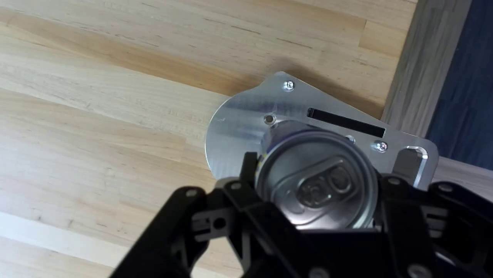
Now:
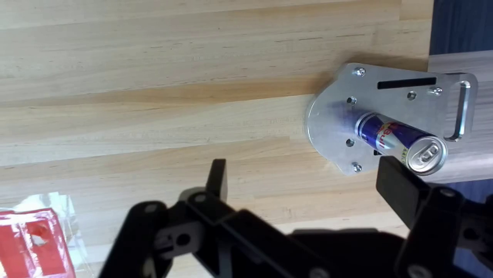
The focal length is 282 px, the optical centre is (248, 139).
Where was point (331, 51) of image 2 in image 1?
[266, 54]
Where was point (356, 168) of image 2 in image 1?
hidden
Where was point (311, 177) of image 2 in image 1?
hidden
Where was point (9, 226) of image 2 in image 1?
out of view
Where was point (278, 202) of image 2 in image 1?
[146, 221]
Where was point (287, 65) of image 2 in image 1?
[209, 50]
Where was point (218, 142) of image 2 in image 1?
[98, 113]
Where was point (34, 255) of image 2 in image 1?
out of view
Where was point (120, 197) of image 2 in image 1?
out of view
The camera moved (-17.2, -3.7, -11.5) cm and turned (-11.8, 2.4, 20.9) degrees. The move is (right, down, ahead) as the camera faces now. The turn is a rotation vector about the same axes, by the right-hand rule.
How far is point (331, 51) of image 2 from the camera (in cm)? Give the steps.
In image 1: (266, 54)
Lens distortion: small
Without the rotation = (266, 54) rotated by (11.8, -2.4, -20.9) degrees = (210, -12)
Disparity in x = 210 - 331 = -121 px
Pixels from centre = 210 - 248 = -38 px
Depth = (focal length * move right - pixels from centre * move ahead) / disparity = (282 * (-17.2) - (-38) * (-11.5)) / (-121) = (-4850.4 - 437) / (-121) = -5287.4 / (-121) = 43.7 cm
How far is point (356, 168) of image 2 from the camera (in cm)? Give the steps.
In image 1: hidden, so can't triangulate
Estimated depth: about 47.8 cm
